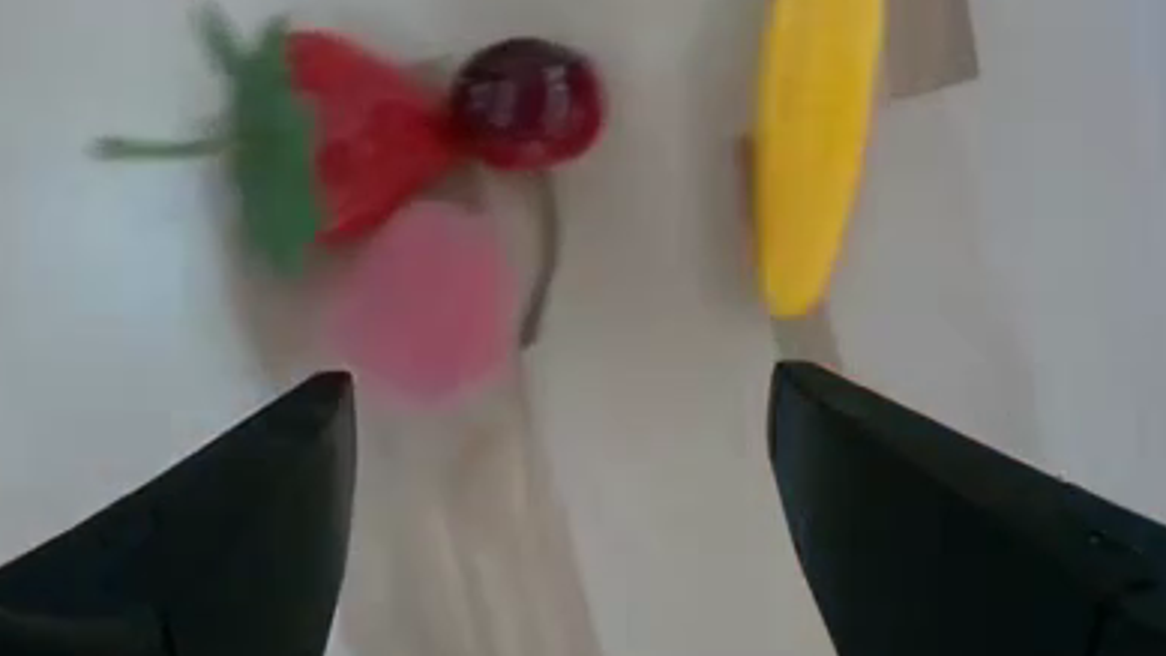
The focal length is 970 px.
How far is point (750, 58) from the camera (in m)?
0.164
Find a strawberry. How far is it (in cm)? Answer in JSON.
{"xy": [325, 142], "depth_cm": 13.6}
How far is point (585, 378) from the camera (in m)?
0.172
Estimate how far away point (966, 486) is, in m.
0.073
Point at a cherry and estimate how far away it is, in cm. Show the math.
Position in the image: (523, 97)
Edges: (448, 104), (603, 104)
Apparent size = 603 - 448 = 155 px
Real size ≈ 2.4 cm
Depth = focal length × real size / apparent size = 970 × 2.4 / 155 = 15.0 cm
